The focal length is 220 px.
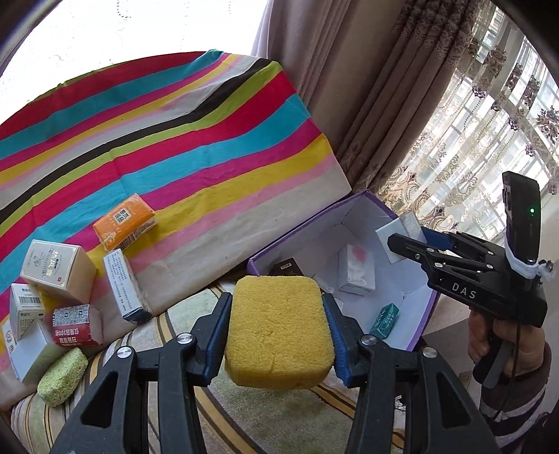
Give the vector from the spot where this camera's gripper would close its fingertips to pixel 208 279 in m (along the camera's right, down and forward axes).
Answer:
(-0.075, 0.007, 0.098)

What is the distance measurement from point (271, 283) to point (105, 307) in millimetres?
197

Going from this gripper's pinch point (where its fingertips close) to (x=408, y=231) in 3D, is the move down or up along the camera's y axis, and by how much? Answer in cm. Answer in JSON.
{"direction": "up", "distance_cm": 4.5}

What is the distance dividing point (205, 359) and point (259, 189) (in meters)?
0.286

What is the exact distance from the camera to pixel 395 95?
2.070 feet

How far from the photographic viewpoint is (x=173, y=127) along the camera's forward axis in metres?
0.374

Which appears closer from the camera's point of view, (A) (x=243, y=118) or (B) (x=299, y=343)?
(B) (x=299, y=343)

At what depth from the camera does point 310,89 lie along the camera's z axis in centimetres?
54.5

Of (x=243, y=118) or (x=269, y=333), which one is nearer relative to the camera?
(x=269, y=333)

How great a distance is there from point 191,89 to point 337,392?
642 millimetres

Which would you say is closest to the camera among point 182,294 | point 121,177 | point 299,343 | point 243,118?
point 299,343

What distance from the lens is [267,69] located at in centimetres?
36.8

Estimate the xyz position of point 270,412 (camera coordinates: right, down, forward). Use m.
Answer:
(-0.003, 0.103, 0.100)

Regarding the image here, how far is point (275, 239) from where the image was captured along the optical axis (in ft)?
0.927

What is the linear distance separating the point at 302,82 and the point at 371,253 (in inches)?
17.18

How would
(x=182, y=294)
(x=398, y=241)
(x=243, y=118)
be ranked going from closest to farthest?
1. (x=398, y=241)
2. (x=182, y=294)
3. (x=243, y=118)

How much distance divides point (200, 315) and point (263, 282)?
90mm

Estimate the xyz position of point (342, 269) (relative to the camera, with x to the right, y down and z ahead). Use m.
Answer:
(0.126, 0.052, 0.391)

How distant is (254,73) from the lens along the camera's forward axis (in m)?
0.376

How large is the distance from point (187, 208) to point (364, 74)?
929 millimetres

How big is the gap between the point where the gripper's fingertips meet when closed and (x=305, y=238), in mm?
244

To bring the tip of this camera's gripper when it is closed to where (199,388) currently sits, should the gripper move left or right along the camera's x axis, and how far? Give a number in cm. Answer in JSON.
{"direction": "left", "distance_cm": 4.9}

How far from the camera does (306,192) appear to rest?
351mm

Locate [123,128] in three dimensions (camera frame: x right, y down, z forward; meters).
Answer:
(-0.344, -0.255, 0.346)

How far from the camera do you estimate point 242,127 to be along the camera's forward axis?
409mm

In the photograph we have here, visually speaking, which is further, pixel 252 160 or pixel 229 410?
pixel 252 160

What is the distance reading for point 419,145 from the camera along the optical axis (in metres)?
0.805
